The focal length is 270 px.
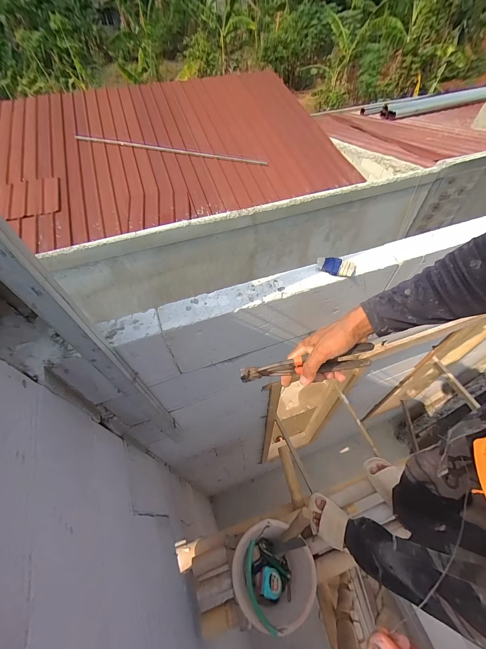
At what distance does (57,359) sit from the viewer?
0.515 metres

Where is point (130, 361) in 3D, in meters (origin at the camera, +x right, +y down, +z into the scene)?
(-0.247, 0.080, 0.582)

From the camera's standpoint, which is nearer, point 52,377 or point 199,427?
point 52,377

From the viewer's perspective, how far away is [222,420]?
1113 mm

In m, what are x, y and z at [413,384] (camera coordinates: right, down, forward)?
(1.422, 0.505, 2.221)

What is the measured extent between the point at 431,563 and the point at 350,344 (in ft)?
1.314

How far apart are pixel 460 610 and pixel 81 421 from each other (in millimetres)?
764

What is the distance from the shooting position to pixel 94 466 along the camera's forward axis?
23.34 inches

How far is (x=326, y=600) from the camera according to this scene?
3.131ft

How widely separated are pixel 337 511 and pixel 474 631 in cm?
66.7

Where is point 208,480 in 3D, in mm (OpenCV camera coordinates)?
(-259, 1174, 1999)

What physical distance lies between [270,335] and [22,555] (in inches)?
22.95

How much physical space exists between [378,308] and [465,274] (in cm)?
10.8

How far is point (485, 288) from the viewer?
0.334 metres

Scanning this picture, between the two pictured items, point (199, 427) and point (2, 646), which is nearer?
point (2, 646)

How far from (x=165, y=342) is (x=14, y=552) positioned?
0.368 m

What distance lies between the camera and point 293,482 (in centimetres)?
118.5

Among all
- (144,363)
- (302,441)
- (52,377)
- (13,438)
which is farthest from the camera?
(302,441)

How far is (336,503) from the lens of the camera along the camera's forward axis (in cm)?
108.1

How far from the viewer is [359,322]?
39.8 centimetres

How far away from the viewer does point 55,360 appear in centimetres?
51.4

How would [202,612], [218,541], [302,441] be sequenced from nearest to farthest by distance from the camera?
1. [202,612]
2. [218,541]
3. [302,441]

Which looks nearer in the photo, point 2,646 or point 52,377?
point 2,646
